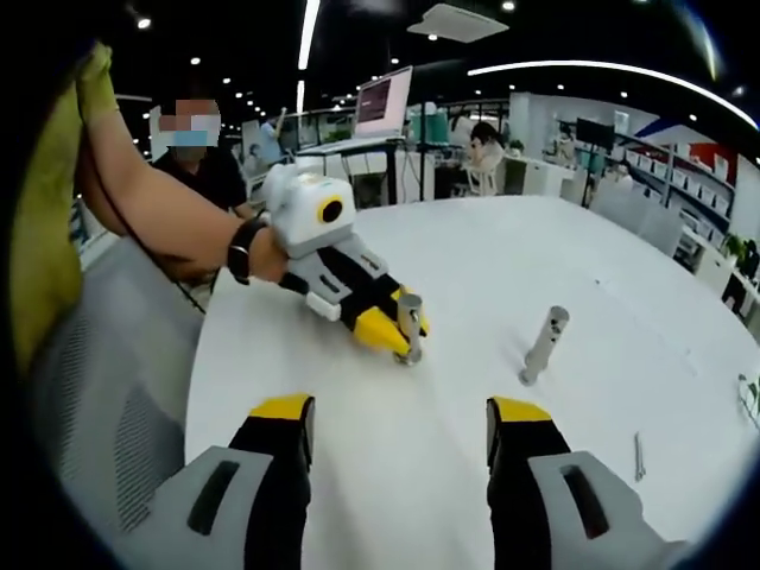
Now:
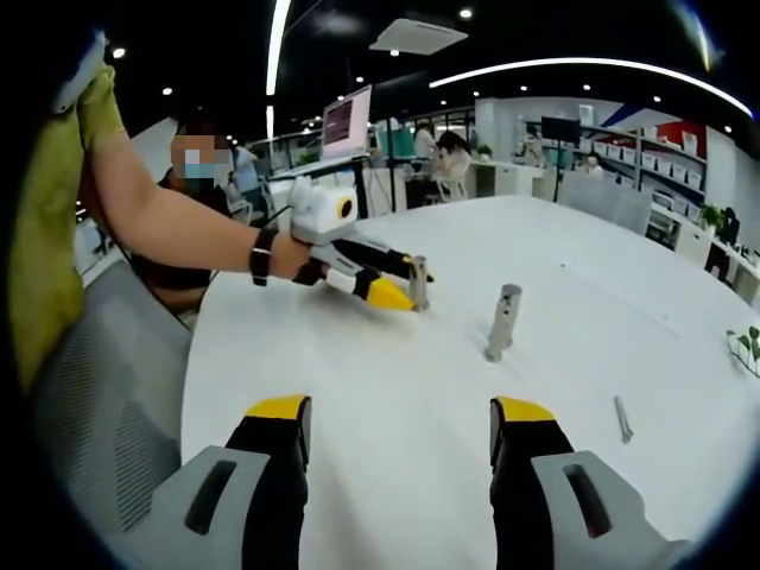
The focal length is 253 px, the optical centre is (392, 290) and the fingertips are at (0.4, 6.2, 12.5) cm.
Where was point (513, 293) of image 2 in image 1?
[560, 318]
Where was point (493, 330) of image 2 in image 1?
[532, 352]
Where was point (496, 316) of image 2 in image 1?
[539, 339]
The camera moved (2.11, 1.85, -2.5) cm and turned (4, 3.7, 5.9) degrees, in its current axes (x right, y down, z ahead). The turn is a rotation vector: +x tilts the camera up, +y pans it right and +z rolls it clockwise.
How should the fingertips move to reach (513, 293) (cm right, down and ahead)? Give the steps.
Match in image 1: (560, 318)
Lens distortion: too large to triangulate
Estimated depth ≈ 20.5 cm
Right of the camera ≈ 10.7 cm
Down from the camera ≈ 0.3 cm
Offset = (right, down, depth) - fingertips = (10.7, 0.3, 20.5) - (0.4, 6.2, 12.5) = (10.3, -5.9, 8.0) cm
Would the fingertips close on that exact spot? no
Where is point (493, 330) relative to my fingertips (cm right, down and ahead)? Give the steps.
Match in image 1: (532, 352)
Lens distortion: too large to triangulate
Estimated depth ≈ 21.3 cm
Right of the camera ≈ 9.1 cm
Down from the camera ≈ 3.6 cm
Offset = (right, down, depth) - fingertips = (9.1, 3.6, 21.3) - (0.4, 6.2, 12.5) = (8.7, -2.6, 8.8) cm
Would the fingertips close on that exact spot? no
